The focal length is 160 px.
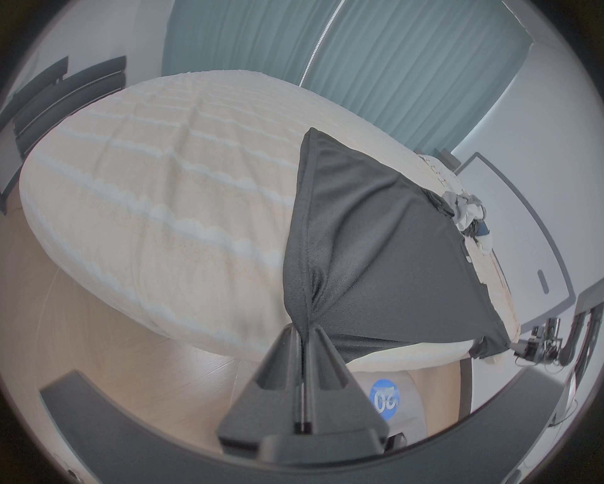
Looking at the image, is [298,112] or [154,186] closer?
[154,186]

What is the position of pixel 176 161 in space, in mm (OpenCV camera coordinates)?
(-148, -95, 152)

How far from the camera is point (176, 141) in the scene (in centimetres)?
16.8

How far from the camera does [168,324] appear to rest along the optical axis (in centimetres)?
10.4

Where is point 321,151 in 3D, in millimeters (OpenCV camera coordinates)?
(35, -160, 264)

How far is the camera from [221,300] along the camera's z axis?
0.113 meters

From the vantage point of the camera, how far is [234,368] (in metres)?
0.379

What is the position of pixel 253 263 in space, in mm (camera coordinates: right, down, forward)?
(-41, 18, 134)

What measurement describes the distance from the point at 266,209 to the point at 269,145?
14.6 centimetres

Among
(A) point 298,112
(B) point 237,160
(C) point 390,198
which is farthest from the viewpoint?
(A) point 298,112

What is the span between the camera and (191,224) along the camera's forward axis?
0.127 meters

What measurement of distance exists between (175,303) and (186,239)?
0.171 ft

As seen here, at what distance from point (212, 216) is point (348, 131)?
0.560 m

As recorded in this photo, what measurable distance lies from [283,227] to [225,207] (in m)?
0.062

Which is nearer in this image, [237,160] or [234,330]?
[234,330]

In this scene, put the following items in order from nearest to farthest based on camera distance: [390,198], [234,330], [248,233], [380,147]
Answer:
1. [234,330]
2. [248,233]
3. [390,198]
4. [380,147]

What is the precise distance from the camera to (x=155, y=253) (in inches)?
4.08

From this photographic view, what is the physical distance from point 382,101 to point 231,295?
1.848 m

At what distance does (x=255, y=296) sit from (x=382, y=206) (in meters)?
0.219

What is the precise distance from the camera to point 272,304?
0.409 feet

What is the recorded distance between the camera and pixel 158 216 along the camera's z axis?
11.6 centimetres

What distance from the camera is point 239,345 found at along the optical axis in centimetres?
11.3
